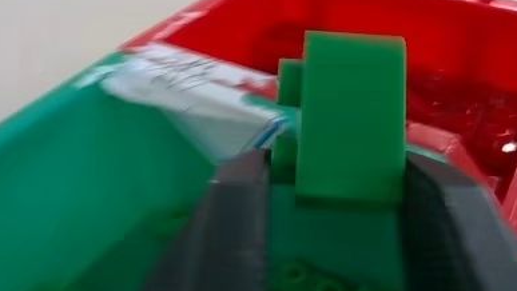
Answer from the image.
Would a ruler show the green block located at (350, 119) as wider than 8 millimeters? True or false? True.
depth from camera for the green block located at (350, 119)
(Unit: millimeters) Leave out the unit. 94
